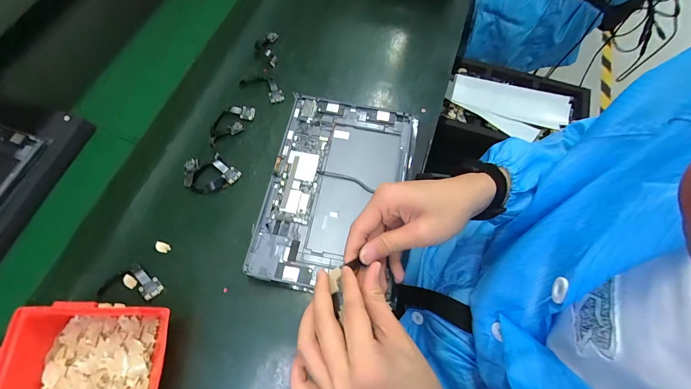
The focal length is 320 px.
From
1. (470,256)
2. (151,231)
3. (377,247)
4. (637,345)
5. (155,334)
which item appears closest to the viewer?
(637,345)

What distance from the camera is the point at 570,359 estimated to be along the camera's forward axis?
25.9 cm

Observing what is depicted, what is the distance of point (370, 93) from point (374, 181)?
157 mm

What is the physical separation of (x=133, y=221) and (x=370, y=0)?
578mm

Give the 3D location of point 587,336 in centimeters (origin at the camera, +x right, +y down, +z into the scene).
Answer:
(18.4, 10.8, 24.1)

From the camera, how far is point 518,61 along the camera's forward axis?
2.563 ft

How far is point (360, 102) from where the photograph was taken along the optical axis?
1.574ft

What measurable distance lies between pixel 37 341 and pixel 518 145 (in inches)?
21.36

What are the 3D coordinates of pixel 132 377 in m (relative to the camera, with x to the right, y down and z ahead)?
(-0.220, 0.188, 0.326)

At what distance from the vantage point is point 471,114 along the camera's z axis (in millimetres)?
715

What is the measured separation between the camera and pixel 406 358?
247mm

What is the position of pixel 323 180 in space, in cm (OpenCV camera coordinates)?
(-2.8, -1.8, 40.8)

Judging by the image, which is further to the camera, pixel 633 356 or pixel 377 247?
pixel 377 247

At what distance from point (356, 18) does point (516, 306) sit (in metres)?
0.608

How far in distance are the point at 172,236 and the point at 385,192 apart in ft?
0.917

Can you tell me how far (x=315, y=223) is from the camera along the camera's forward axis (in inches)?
15.14

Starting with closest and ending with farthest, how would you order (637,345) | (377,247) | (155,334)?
1. (637,345)
2. (377,247)
3. (155,334)

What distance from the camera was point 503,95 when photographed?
0.728 metres

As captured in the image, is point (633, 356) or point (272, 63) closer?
point (633, 356)

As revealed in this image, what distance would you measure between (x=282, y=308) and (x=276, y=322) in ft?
0.051

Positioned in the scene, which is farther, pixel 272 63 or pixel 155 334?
pixel 272 63

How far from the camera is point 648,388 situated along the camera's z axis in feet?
0.621

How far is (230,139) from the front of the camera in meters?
0.455
